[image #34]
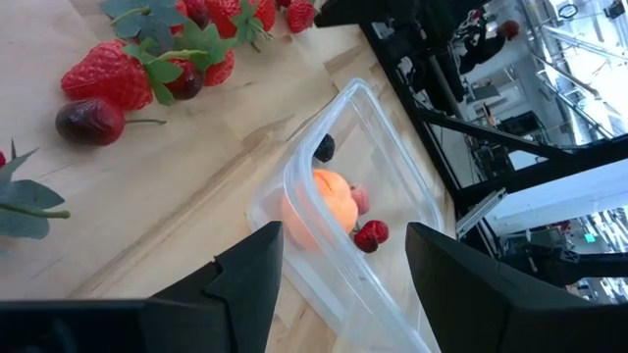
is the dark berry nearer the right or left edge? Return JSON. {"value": "left"}
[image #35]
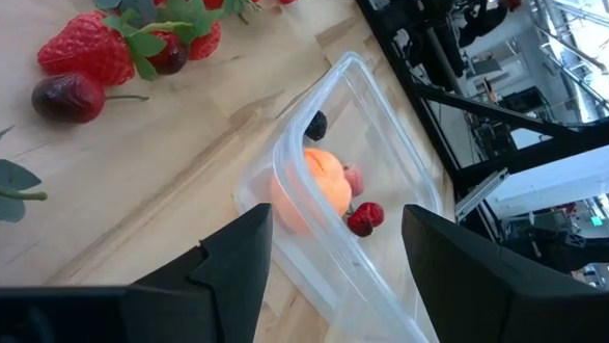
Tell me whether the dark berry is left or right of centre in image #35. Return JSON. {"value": "left"}
